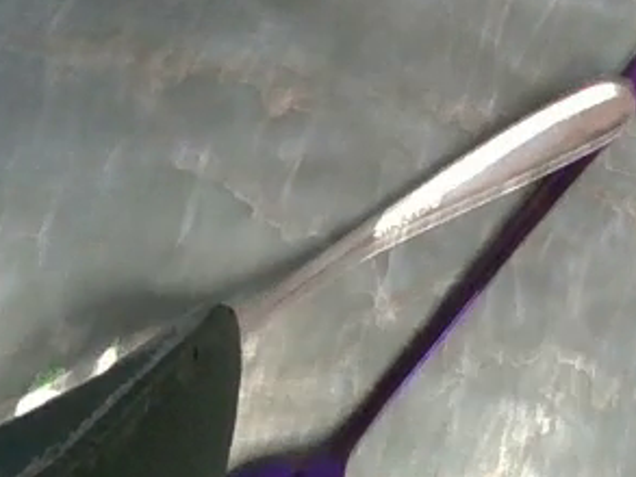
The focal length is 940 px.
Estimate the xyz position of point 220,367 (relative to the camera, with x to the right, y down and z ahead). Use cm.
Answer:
(-1.3, 1.8, 13.8)

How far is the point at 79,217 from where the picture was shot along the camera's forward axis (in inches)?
7.38

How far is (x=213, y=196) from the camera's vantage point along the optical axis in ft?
0.64

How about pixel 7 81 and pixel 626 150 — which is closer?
pixel 7 81

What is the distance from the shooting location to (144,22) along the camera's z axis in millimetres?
182

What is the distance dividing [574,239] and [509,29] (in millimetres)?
54

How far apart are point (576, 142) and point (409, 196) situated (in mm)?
44

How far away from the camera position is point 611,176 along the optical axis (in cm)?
22.1

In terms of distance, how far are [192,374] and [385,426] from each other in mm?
104

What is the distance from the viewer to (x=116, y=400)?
0.351 feet

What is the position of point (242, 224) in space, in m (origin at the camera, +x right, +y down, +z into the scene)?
(-0.015, -0.003, 0.197)

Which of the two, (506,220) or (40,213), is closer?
(40,213)

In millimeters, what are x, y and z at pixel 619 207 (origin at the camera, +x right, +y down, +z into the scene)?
(75, -8, 225)

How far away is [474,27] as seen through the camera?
20.1 cm

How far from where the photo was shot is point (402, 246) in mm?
209

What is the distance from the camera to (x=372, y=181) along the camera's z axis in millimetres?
203

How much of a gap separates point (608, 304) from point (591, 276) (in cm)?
1.0

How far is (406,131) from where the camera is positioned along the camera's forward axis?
0.20 meters

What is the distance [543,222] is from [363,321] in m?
0.05

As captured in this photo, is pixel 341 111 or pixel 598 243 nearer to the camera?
pixel 341 111
